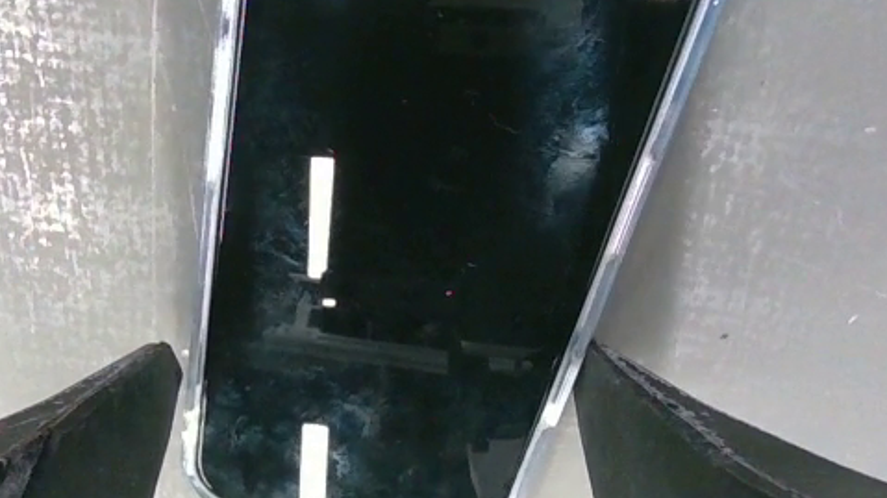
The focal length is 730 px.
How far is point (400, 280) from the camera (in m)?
0.138
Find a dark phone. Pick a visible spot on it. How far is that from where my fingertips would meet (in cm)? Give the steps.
Where the fingertips would meet: at (374, 358), depth ≈ 14.9 cm
Dark phone: at (460, 41), depth ≈ 11.7 cm
Ahead = object depth - fingertip depth = 11.7 - 14.9 = -3.2 cm
Right of the fingertips ≈ 1.5 cm
Down from the fingertips ≈ -5.5 cm
Straight-line distance = sqrt(ahead^2 + right^2 + down^2) = sqrt((-3.2)^2 + 1.5^2 + (-5.5)^2) = 6.5 cm
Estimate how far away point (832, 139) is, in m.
0.127
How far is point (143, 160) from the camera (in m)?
0.140
